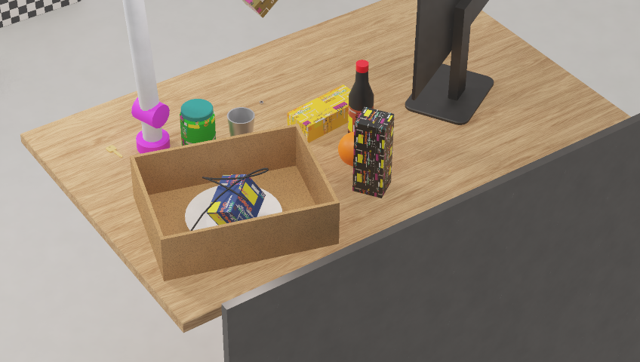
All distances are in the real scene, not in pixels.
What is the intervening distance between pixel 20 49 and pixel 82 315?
4.674 ft

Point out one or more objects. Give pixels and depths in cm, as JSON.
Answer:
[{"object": "box", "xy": [234, 203], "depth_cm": 319.9}]

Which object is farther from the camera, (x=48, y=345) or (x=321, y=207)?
(x=48, y=345)

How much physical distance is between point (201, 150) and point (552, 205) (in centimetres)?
80.5

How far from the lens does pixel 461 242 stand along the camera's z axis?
313.0 centimetres

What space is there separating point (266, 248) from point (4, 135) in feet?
6.52

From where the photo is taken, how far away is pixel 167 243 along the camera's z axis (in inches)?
122.25

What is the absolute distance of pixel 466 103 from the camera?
12.011ft

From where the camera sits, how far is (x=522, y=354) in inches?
139.21

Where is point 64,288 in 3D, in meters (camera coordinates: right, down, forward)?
(-0.760, 0.320, 4.355)

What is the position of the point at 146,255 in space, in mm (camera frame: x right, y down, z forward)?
(-382, 164, 3233)

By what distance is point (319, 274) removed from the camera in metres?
2.91

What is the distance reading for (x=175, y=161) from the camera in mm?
3352

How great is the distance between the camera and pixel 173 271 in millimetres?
3159

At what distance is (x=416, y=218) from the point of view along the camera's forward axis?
9.876 ft

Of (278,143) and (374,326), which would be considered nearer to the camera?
(374,326)

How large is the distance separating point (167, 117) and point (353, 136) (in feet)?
1.45

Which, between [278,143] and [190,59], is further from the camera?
[190,59]
